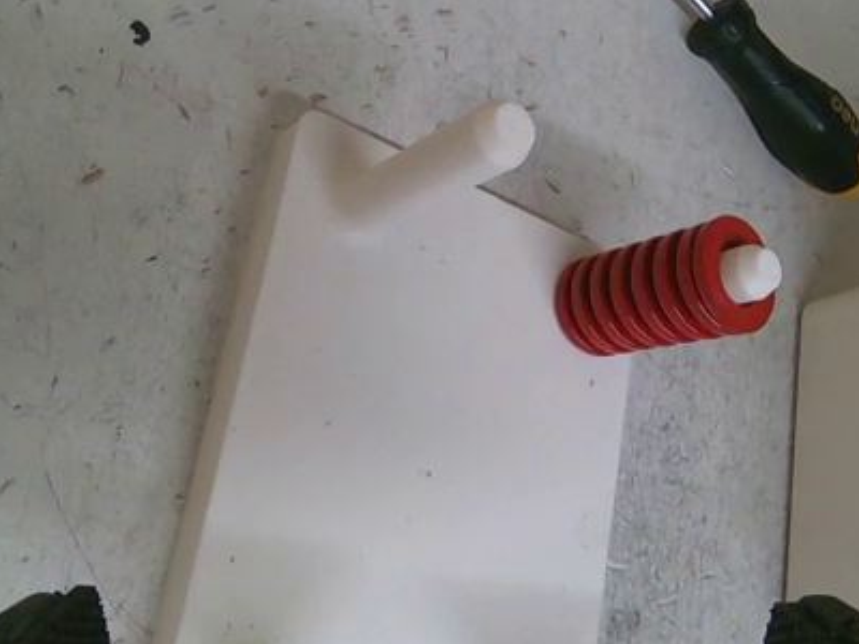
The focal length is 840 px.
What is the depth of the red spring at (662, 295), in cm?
21.4
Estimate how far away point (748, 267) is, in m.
0.20
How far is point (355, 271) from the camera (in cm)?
20.3
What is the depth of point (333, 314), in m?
0.20
